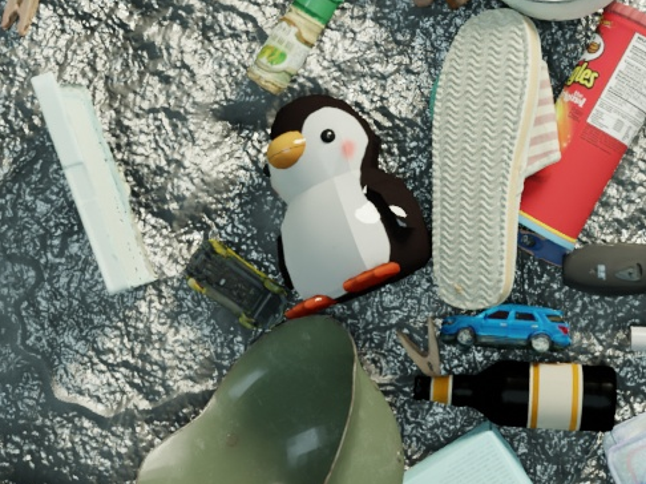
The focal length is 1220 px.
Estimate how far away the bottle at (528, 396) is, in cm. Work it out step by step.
Endpoints: (413, 389), (616, 398)
True size ≈ 18.5 cm
Apparent size = √((616 − 413)² + (398 − 389)²) = 203 px
Distance from the camera = focal length × true size ÷ apparent size = 1220 × 18.5 ÷ 203 = 111.2 cm
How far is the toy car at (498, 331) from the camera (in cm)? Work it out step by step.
Endpoints: (440, 320), (570, 333)
True size ≈ 12.0 cm
Apparent size = √((570 − 440)² + (333 − 320)²) = 131 px
Distance from the camera = focal length × true size ÷ apparent size = 1220 × 12.0 ÷ 131 = 111.8 cm
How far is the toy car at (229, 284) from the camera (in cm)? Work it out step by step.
Endpoints: (193, 253), (279, 317)
True size ≈ 9.9 cm
Apparent size = √((279 − 193)² + (317 − 253)²) = 107 px
Distance from the camera = focal length × true size ÷ apparent size = 1220 × 9.9 ÷ 107 = 112.9 cm
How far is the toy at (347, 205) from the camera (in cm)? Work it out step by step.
Endpoints: (323, 94), (352, 299)
True size ≈ 18.6 cm
Apparent size = √((352 − 323)² + (299 − 94)²) = 207 px
Distance from the camera = focal length × true size ÷ apparent size = 1220 × 18.6 ÷ 207 = 109.6 cm
